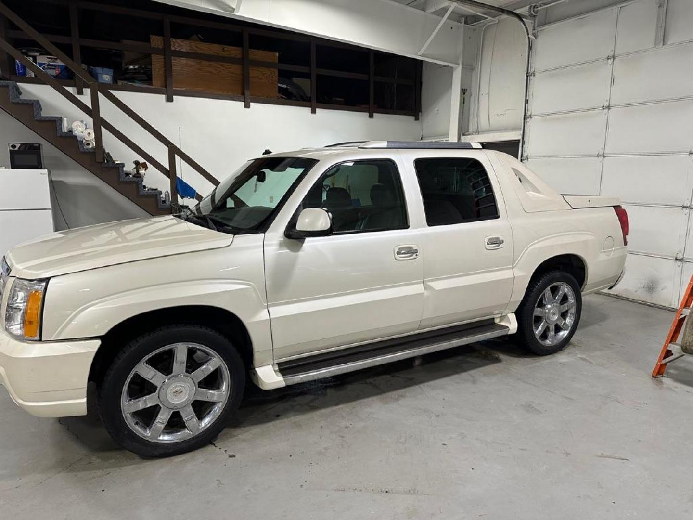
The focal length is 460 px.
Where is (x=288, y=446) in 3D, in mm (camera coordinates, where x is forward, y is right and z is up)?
(2812, -351, -1130)

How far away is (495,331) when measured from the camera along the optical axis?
12.2 feet

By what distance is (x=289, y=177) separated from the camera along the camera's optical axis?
3055 mm

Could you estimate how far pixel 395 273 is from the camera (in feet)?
10.2

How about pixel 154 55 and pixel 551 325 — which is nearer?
pixel 551 325

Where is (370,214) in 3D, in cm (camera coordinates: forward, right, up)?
(311, 16, 30)

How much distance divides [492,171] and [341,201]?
1364 mm

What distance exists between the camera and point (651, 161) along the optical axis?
6.27 meters

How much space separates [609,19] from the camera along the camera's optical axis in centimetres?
667

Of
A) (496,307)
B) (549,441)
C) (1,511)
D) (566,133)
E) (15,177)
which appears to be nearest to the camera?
(1,511)

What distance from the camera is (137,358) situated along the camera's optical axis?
97.0 inches

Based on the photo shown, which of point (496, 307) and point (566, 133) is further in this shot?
point (566, 133)

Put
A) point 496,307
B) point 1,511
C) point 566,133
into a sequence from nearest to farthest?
point 1,511 → point 496,307 → point 566,133

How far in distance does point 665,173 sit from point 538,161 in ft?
6.83

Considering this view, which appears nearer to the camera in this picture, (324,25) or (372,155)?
(372,155)

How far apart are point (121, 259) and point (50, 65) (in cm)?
692

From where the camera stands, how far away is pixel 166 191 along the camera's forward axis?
797 centimetres

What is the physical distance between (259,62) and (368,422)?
7.96 meters

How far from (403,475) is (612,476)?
116cm

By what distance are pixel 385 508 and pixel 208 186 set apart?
7662 mm

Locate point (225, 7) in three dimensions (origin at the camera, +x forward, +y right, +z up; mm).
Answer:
(6051, -1571, 3289)

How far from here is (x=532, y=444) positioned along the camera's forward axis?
2.85 m

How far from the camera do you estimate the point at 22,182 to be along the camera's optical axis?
617 centimetres
